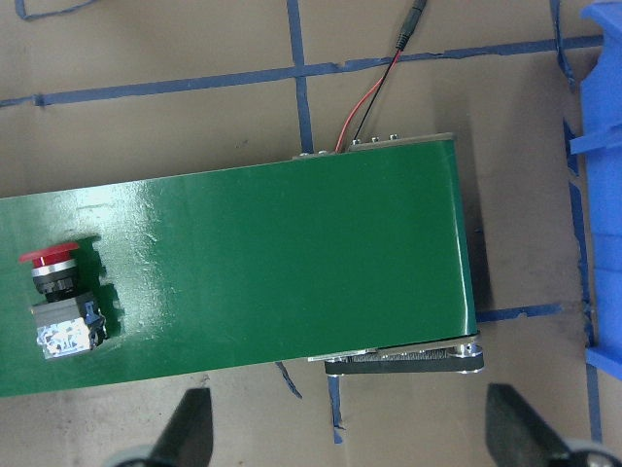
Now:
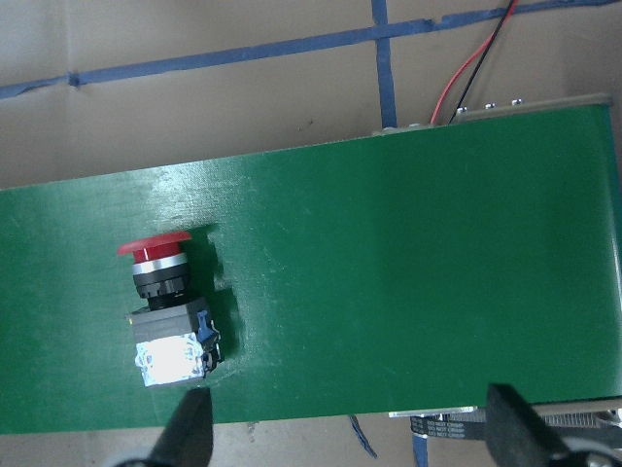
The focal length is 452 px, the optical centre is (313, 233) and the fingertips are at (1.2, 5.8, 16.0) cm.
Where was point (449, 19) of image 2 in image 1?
[350, 64]
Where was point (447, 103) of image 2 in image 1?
[350, 129]
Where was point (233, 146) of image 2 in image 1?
[179, 161]
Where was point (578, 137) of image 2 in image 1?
[433, 164]
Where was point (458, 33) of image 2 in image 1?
[357, 75]
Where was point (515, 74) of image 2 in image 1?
[399, 108]
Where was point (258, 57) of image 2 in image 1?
[200, 87]
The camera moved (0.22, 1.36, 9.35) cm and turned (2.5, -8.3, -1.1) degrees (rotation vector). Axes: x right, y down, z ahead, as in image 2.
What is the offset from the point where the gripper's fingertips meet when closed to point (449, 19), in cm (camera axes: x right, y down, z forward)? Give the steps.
Same point in image 1: (350, 64)
Lens distortion: small
Without the rotation = (350, 64) rotated by (-2.5, 8.3, 1.1) degrees = (419, 84)
Parallax in y = 84 - 19 = 65 px
Pixels from centre = 84 - 233 = -149 px
Depth = (focal length · move down - pixels from centre · move ahead) / parallax = (452 · 1.36 - (-149) · 9.35) / 65 = (614.72 - (-1393.15)) / 65 = 2007.87 / 65 = 30.9 cm
Right of the camera = (x - centre x) · depth / focal length = (449 - 313) · 30.9 / 452 = 9.3 cm
Down from the camera = (y - centre y) · depth / focal length = (19 - 233) · 30.9 / 452 = -14.6 cm
Offset = (right, down, depth) - fingertips = (9.3, -14.6, 30.9) - (1.2, 5.8, 16.0) = (8.1, -20.4, 14.9) cm
If I closed now, would that point be between the fingertips? no
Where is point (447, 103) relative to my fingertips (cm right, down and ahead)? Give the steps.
Same point in image 1: (350, 129)
Lens distortion: small
Without the rotation = (350, 129) rotated by (-2.5, 8.3, 1.1) degrees = (418, 149)
Parallax in y = 149 - 103 = 46 px
Pixels from centre = 149 - 233 = -84 px
Depth = (focal length · move down - pixels from centre · move ahead) / parallax = (452 · 1.36 - (-84) · 9.35) / 46 = (614.72 - (-785.4)) / 46 = 1400.12 / 46 = 30.4 cm
Right of the camera = (x - centre x) · depth / focal length = (447 - 313) · 30.4 / 452 = 9.0 cm
Down from the camera = (y - centre y) · depth / focal length = (103 - 233) · 30.4 / 452 = -8.7 cm
Offset = (right, down, depth) - fingertips = (9.0, -8.7, 30.4) - (1.2, 5.8, 16.0) = (7.8, -14.5, 14.4) cm
If I closed now, would that point be between the fingertips? no
